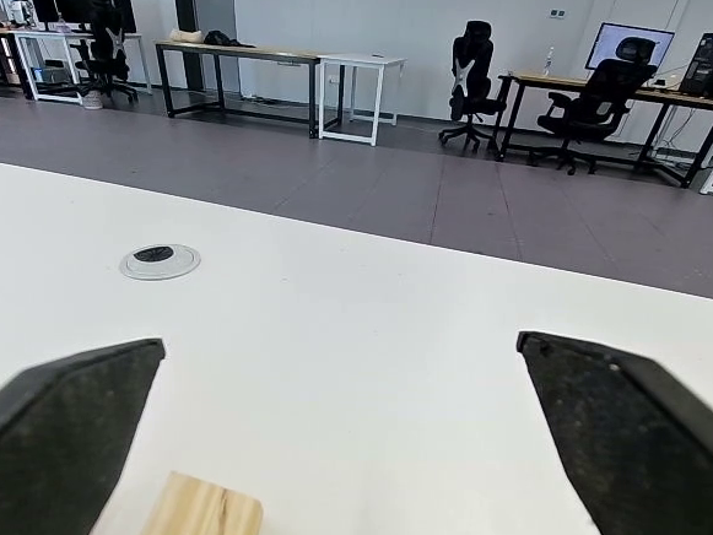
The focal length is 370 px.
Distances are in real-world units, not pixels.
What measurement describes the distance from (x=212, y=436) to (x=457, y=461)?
117 mm

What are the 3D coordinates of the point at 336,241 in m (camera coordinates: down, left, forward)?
(-0.023, 0.018, 0.346)

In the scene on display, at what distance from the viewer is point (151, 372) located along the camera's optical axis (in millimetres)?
90

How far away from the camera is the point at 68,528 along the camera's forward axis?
55 millimetres

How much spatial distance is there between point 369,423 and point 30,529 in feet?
0.504

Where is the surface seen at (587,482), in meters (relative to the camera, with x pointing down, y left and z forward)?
(0.041, -0.044, 0.067)

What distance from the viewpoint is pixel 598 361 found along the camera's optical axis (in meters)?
0.069

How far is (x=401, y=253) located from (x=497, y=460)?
0.653 feet

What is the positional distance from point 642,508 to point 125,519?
0.159 m

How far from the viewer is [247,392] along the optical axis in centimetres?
19.4

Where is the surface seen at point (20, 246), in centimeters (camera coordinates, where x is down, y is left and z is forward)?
(-1.7, 27.4, 30.2)

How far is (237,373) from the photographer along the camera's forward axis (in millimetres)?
204

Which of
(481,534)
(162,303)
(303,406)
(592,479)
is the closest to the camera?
(592,479)

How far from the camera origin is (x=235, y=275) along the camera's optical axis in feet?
0.942

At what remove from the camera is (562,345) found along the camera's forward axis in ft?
0.266

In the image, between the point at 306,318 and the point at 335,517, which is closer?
the point at 335,517

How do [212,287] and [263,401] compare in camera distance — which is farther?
[212,287]

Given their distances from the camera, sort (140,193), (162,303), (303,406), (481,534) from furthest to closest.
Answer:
(140,193), (162,303), (303,406), (481,534)

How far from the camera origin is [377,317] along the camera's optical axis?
25.7 cm

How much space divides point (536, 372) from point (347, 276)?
0.215 meters

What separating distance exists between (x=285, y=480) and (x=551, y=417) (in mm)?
121

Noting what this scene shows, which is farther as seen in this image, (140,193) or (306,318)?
(140,193)

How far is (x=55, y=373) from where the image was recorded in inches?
2.30
